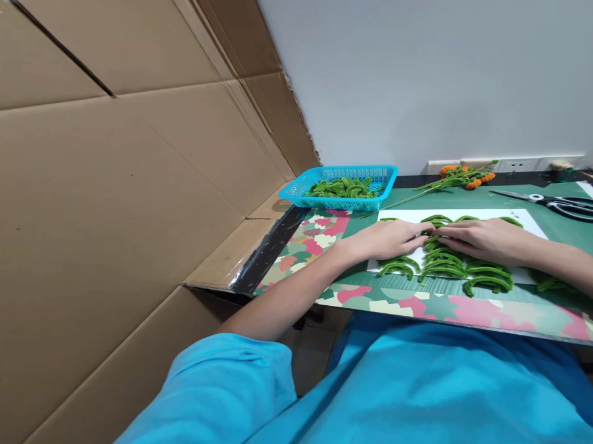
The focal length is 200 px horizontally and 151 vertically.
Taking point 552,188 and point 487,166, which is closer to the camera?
point 552,188

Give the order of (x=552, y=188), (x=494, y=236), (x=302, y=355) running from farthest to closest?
(x=302, y=355)
(x=552, y=188)
(x=494, y=236)

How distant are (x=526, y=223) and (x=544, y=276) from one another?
6.00 inches

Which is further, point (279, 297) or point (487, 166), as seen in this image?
point (487, 166)

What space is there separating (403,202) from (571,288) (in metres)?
0.335

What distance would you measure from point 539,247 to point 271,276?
417 mm

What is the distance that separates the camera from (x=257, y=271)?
1.369ft

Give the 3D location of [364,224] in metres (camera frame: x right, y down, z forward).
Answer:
(0.149, 0.007, 0.421)

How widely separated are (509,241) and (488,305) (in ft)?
0.387

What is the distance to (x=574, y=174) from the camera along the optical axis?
296 mm

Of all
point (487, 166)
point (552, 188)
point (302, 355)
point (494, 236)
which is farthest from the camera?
point (302, 355)

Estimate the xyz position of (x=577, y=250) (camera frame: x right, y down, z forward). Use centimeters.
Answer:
(33.5, 4.8, 15.4)

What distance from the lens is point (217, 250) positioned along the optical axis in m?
0.504

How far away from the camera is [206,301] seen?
19.43 inches

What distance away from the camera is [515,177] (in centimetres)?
38.0

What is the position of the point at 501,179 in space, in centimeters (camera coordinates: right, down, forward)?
(53.0, -15.0, 39.2)

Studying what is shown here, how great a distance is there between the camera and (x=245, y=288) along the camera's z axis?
391 mm

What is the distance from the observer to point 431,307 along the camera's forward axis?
232 mm

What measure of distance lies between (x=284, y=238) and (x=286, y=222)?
0.067 metres

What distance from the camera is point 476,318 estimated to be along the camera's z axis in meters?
0.200

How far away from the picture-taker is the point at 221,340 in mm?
283

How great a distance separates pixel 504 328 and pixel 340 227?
0.333m

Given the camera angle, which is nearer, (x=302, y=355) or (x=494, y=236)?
(x=494, y=236)
